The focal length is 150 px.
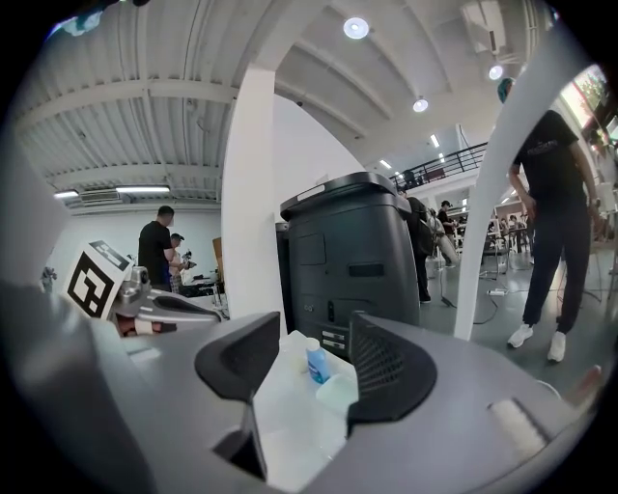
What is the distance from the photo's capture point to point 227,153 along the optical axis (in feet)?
1.865

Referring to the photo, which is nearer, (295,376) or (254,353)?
(254,353)

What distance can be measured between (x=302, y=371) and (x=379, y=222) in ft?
1.608

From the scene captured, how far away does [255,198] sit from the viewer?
2.106 feet

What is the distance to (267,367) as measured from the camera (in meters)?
0.087

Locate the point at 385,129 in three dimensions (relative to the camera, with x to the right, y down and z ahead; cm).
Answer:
(268.0, -413.1, 416.5)

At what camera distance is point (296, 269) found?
65.6cm

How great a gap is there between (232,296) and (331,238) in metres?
0.462

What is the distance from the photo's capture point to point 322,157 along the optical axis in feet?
7.302

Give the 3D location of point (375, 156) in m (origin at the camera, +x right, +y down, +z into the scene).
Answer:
(2.417, -3.315, 4.849)

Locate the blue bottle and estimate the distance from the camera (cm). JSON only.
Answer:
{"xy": [318, 362], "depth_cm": 26.0}

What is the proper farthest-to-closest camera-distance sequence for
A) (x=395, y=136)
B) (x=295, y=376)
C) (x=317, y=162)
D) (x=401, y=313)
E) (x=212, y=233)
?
(x=395, y=136) → (x=212, y=233) → (x=317, y=162) → (x=401, y=313) → (x=295, y=376)

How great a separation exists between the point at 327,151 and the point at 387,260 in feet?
8.401

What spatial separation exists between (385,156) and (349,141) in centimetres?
152.3

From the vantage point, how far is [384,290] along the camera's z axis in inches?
16.83

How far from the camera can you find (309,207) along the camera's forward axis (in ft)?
1.970

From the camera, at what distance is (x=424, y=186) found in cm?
407.2

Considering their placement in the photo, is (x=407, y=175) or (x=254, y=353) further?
(x=407, y=175)
